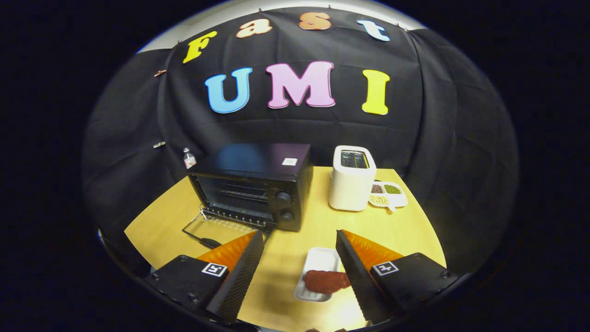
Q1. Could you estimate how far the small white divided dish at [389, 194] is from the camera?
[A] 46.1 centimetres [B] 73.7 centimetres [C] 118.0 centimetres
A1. [A] 46.1 centimetres

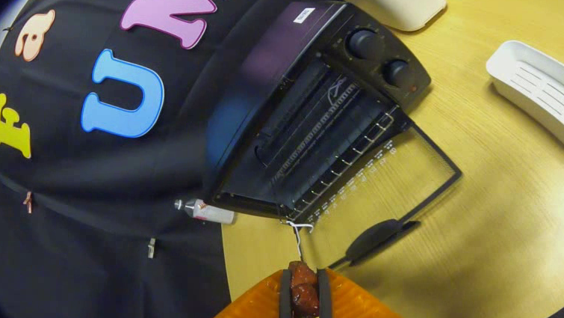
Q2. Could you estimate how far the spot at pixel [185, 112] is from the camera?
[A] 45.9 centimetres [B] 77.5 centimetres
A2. [B] 77.5 centimetres

